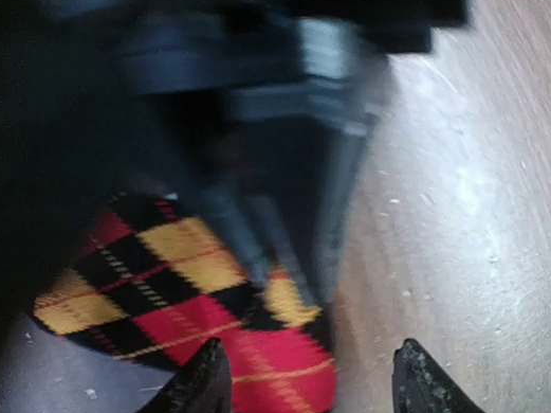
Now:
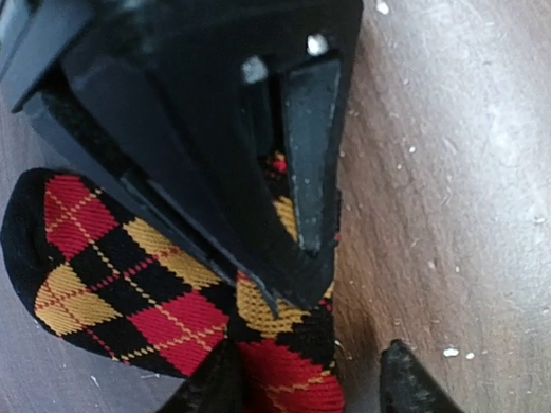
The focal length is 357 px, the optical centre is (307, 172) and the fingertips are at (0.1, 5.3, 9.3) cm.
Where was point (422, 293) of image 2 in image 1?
[398, 316]
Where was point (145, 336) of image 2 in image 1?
[152, 335]
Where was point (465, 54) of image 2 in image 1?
[443, 124]
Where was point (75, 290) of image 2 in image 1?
[82, 292]
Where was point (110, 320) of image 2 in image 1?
[115, 320]
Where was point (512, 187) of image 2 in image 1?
[473, 233]
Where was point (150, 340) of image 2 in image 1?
[157, 338]
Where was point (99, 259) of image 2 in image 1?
[108, 264]
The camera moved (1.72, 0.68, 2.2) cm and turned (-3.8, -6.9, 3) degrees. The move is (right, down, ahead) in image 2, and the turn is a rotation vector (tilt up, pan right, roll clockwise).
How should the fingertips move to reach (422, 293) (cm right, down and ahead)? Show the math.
In image 1: (398, 316)
Lens distortion: large, but it mostly cancels out here
Corrected for the turn = (398, 316) rotated by (3.8, 6.9, -3) degrees = (450, 288)
Parallax in x = 450 - 422 = 28 px
Pixels from centre = 450 - 307 = 143 px
Depth = (focal length · move right - pixels from centre · move ahead) / parallax = (357 · 1.72 - 143 · 2.2) / 28 = (614.04 - 314.6) / 28 = 299.44 / 28 = 10.7 cm
Right of the camera ≈ 3.7 cm
Down from the camera ≈ 3.9 cm
From the fingertips = (right, down, depth) - fingertips = (3.7, 3.9, 10.7) - (0.1, 5.3, 9.3) = (3.6, -1.4, 1.4) cm
Would closing now pinch that exact spot? no
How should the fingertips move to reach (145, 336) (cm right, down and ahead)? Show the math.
In image 1: (152, 335)
Lens distortion: large, but it mostly cancels out here
Corrected for the turn = (152, 335) rotated by (3.8, 6.9, -3) degrees = (212, 307)
Parallax in x = 212 - 145 = 67 px
Pixels from centre = 212 - 307 = -95 px
Depth = (focal length · move right - pixels from centre · move ahead) / parallax = (357 · 1.72 - (-95) · 2.2) / 67 = (614.04 - (-209)) / 67 = 823.04 / 67 = 12.3 cm
Right of the camera ≈ -6.5 cm
Down from the camera ≈ 6.6 cm
From the fingertips = (right, down, depth) - fingertips = (-6.5, 6.6, 12.3) - (0.1, 5.3, 9.3) = (-6.6, 1.3, 3.0) cm
Would closing now pinch that exact spot? no
